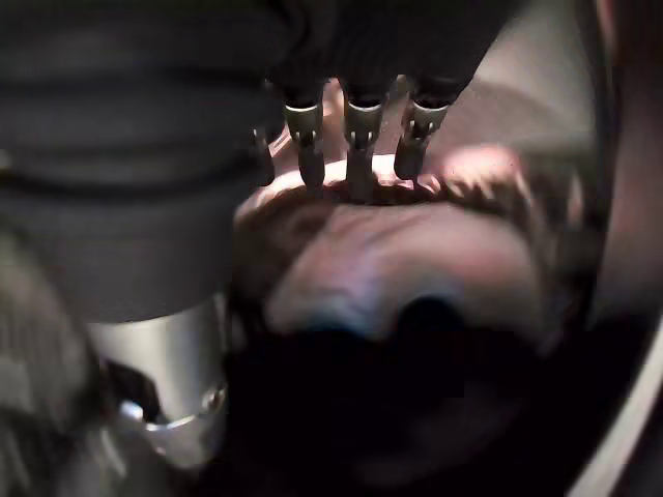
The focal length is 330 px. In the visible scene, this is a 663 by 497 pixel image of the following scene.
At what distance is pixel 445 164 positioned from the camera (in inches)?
7.24

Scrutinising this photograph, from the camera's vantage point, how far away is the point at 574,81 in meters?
0.155

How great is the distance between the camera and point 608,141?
0.149 m

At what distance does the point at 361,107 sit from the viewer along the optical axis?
0.121 m

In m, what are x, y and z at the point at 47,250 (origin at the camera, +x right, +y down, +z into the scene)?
(-0.044, -0.002, 0.053)

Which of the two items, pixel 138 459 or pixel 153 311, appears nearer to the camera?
pixel 153 311

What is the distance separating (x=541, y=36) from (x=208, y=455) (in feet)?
0.717

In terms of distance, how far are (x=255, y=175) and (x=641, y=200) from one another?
151 mm

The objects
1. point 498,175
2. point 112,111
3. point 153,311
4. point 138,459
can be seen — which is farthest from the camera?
point 498,175

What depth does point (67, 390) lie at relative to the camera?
0.122 meters

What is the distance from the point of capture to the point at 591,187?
0.522 ft

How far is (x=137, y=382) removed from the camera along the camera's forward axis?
7.3 centimetres

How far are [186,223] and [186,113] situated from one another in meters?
0.018

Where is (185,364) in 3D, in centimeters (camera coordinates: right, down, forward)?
(-3.0, 2.3, 7.5)

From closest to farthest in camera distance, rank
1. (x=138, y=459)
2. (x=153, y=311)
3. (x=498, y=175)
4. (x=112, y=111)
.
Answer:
(x=112, y=111)
(x=153, y=311)
(x=138, y=459)
(x=498, y=175)

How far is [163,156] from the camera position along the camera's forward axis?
49 millimetres

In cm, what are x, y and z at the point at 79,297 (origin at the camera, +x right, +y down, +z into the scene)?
(-4.3, 0.6, 6.0)

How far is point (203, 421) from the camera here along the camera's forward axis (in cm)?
8.5

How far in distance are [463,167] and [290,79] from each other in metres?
0.139

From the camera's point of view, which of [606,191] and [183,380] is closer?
[183,380]

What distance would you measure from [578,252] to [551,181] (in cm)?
3.9

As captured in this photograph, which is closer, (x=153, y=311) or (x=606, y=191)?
(x=153, y=311)

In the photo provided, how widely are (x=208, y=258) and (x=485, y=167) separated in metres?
0.171
